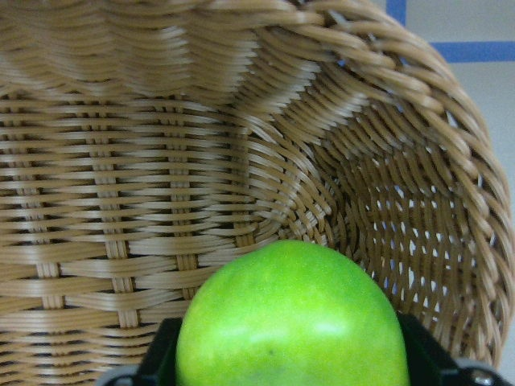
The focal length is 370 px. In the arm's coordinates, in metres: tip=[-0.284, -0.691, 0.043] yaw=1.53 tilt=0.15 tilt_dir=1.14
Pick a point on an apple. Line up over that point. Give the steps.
Apple: pixel (292, 314)
Where the gripper would land: (273, 294)
Offset right in the image ≈ -0.006 m, after correcting for the viewing angle (in raw pixels, the point is right of the landing spot)
Offset up in the image ≈ 0.026 m, after correcting for the viewing angle (in raw pixels, the point is below the landing spot)
Image right, in the arm's axes = (cos(yaw), sin(yaw)) = (cos(1.53), sin(1.53)) = (0.041, 0.999)
Image up, in the arm's axes = (-sin(yaw), cos(yaw)) = (-0.999, 0.041)
Move = offset right × image right + offset up × image up = -0.006 × (0.041, 0.999) + 0.026 × (-0.999, 0.041) = (-0.026, -0.005) m
Target = tip + move = (-0.284, -0.691) + (-0.026, -0.005) = (-0.310, -0.696) m
Distance to move = √((-0.026)² + (-0.005)²) = 0.026 m
Already lined up (within 0.02 m)? 0.026 ≥ 0.02, so no
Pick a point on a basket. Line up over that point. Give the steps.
Basket: pixel (181, 134)
Where the gripper would land: (273, 294)
Offset right in the image ≈ -0.041 m
Offset up in the image ≈ 0.082 m
Image right, in the arm's axes = (cos(yaw), sin(yaw)) = (cos(1.53), sin(1.53)) = (0.041, 0.999)
Image up, in the arm's axes = (-sin(yaw), cos(yaw)) = (-0.999, 0.041)
Move = offset right × image right + offset up × image up = -0.041 × (0.041, 0.999) + 0.082 × (-0.999, 0.041) = (-0.084, -0.038) m
Target = tip + move = (-0.284, -0.691) + (-0.084, -0.038) = (-0.368, -0.729) m
Distance to move = √((-0.084)² + (-0.038)²) = 0.092 m
Already lined up (within 0.02 m)? 0.092 ≥ 0.02, so no
